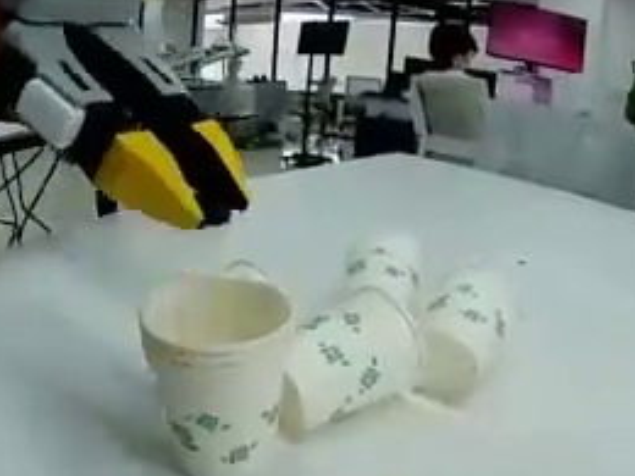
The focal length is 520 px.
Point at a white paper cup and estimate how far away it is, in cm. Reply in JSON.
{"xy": [216, 330], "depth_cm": 27.0}
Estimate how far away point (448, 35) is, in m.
2.038
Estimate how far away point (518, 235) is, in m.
0.721
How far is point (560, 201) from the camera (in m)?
0.986
